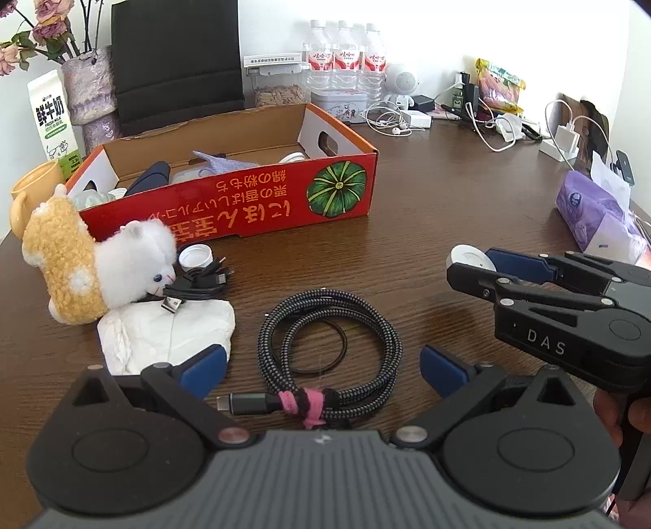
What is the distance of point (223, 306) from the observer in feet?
0.675

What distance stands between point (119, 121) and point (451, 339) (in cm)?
65.2

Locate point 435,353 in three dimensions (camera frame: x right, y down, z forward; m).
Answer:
(0.048, 0.035, 0.122)

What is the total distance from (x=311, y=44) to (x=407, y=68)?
22.7 cm

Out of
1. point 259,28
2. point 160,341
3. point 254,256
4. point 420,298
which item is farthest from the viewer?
point 259,28

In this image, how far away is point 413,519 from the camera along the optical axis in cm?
3.5

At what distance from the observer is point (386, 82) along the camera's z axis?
23.54 inches

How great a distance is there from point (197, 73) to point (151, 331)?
492 mm

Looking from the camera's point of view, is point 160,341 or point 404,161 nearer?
point 160,341

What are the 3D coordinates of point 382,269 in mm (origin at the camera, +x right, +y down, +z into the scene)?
(49, -2, 252)

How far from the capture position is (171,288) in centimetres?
19.6

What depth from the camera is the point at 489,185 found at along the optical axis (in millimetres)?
389

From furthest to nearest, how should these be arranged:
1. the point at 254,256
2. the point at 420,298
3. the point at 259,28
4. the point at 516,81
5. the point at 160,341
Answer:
the point at 516,81 > the point at 259,28 > the point at 254,256 > the point at 420,298 > the point at 160,341

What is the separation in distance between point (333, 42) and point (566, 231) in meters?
0.579

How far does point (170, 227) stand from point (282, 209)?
0.337 ft

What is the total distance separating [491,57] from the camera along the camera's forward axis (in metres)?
0.611

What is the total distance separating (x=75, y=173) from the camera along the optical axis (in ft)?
0.842

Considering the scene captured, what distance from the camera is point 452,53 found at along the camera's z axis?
1.964 ft

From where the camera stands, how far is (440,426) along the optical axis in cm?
6.1

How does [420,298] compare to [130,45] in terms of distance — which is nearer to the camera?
[420,298]

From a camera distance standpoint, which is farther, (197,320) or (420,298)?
(420,298)

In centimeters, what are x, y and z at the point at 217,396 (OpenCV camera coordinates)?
(-6.5, 7.6, 16.6)

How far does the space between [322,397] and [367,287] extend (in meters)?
0.113
